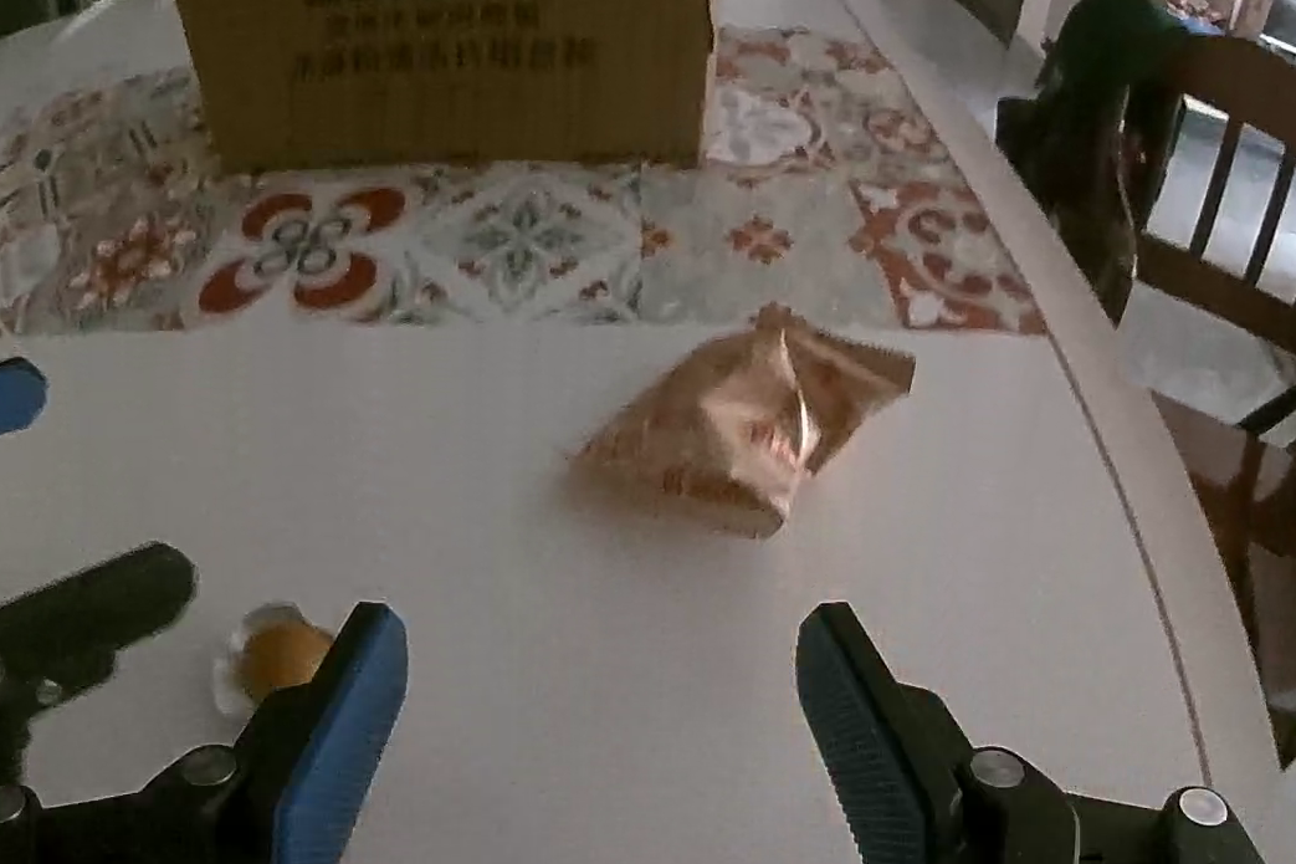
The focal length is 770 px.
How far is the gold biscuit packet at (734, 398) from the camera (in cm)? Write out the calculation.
Real size ≈ 4.4 cm
Edge pixels: (689, 355), (813, 472)
Size in pixels = √((813 − 689)² + (472 − 355)²) = 170 px
Distance = focal length × real size / size in pixels = 770 × 4.4 / 170 = 19.9 cm
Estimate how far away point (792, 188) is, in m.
0.309
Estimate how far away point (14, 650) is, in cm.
8.7
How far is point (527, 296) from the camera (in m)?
0.265
